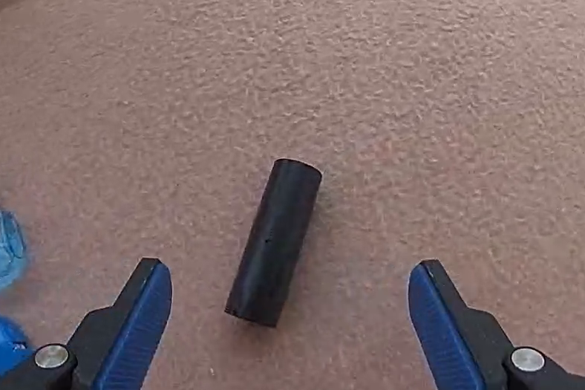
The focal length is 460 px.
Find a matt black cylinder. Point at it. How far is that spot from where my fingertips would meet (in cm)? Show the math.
Where the fingertips would meet: pixel (292, 274), depth ~ 12.9 cm
Matt black cylinder: pixel (258, 294), depth ~ 12.8 cm
Ahead = object depth - fingertip depth = 12.8 - 12.9 = -0.1 cm
Right of the fingertips ~ -1.0 cm
Down from the fingertips ~ 0.6 cm
Distance = sqrt(ahead**2 + right**2 + down**2) = sqrt((-0.1)**2 + (-1.0)**2 + 0.6**2) = 1.2 cm
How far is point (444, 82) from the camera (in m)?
0.162
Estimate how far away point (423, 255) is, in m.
0.140
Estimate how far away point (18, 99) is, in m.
0.185
